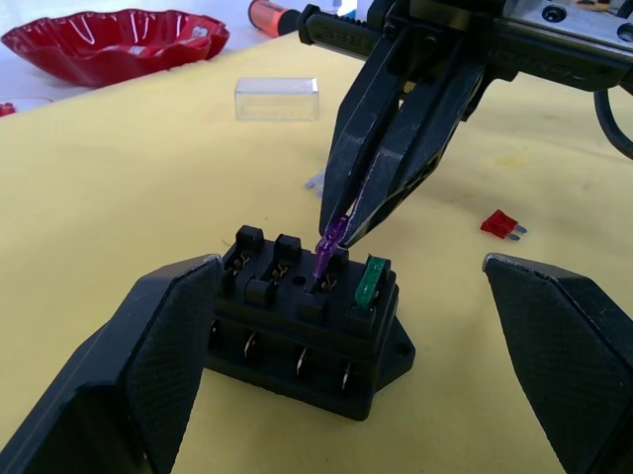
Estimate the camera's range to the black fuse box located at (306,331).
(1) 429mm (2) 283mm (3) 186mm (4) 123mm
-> 4
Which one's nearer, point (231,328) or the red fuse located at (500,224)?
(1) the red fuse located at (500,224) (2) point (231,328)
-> 2
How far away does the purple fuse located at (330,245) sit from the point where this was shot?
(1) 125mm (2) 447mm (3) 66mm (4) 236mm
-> 1
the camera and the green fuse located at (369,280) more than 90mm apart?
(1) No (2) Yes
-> 2
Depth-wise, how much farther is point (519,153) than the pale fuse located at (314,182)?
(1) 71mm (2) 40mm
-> 2
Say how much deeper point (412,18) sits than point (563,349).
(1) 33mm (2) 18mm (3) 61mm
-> 3
